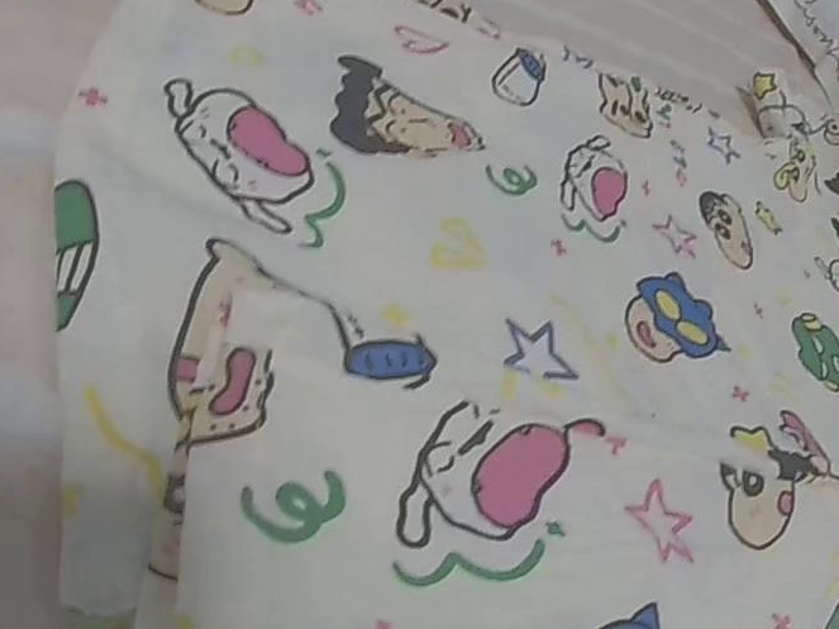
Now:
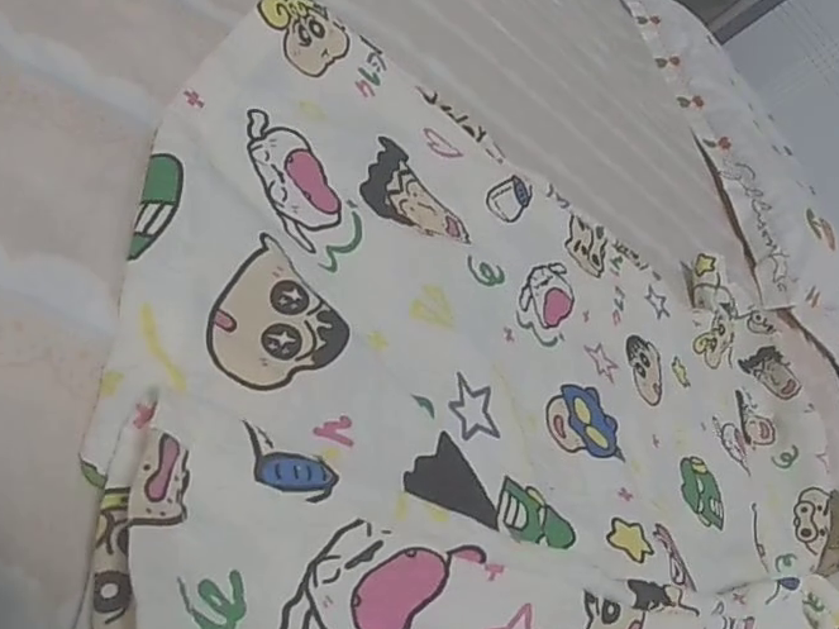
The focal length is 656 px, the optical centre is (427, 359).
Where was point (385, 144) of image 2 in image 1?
[348, 65]
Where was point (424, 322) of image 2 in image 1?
[449, 269]
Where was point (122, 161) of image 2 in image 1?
[20, 210]
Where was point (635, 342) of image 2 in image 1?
[709, 199]
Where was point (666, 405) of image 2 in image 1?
[760, 264]
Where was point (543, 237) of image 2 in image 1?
[572, 110]
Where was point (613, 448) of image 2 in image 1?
[713, 340]
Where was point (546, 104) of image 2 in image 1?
out of view
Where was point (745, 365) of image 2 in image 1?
[835, 185]
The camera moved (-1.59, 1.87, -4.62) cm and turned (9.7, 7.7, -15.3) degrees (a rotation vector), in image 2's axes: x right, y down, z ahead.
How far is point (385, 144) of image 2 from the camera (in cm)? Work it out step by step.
Same point in image 1: (348, 65)
Lens distortion: too large to triangulate
Estimated depth ≈ 27.2 cm
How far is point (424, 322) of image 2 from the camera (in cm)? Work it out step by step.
Same point in image 1: (449, 269)
Lens distortion: small
With the camera's turn undone = (449, 269) rotated by (-9.7, -7.7, 15.3) degrees = (370, 377)
Parallax in y = 377 − 322 = 55 px
Pixels from centre = 377 − 359 = 18 px
Depth = (focal length × move down − pixels from centre × move ahead) ÷ parallax = (656 × 1.87 − 18 × (-4.62)) ÷ 55 = (1226.72 − (-83.16)) ÷ 55 = 1309.88 ÷ 55 = 23.8 cm
